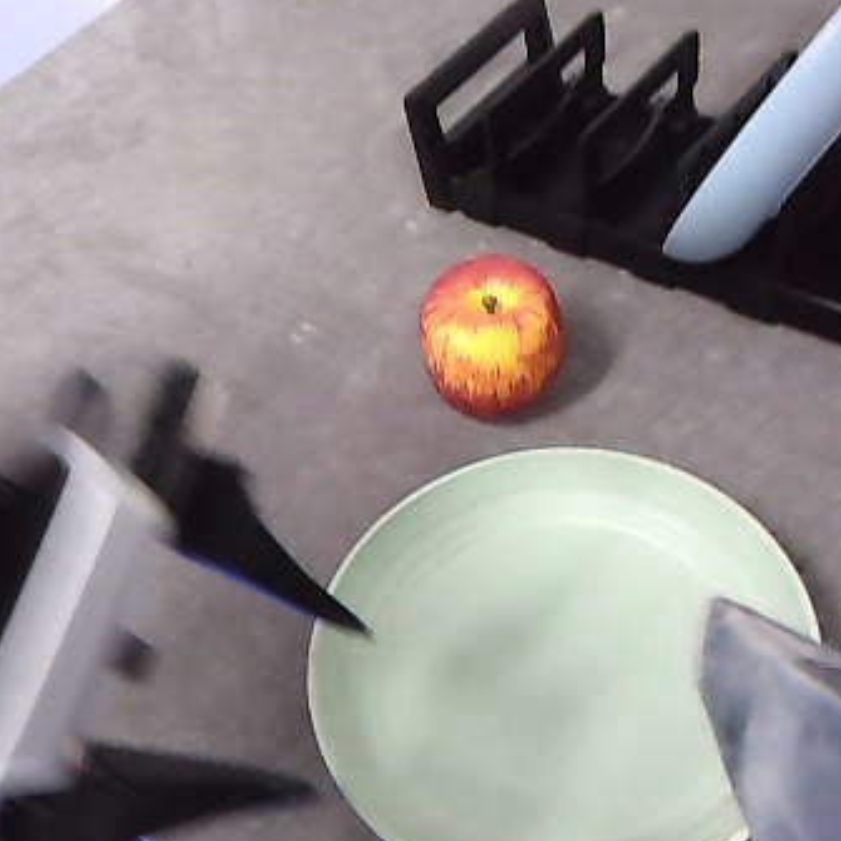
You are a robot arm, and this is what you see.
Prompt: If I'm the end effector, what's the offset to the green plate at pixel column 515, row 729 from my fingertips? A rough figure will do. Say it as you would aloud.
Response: Eight centimetres to the right, then twenty-one centimetres down, then twenty-six centimetres forward.

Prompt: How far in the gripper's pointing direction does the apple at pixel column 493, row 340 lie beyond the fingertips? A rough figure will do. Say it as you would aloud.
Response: Thirty-eight centimetres.

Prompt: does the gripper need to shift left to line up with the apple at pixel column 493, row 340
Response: No.

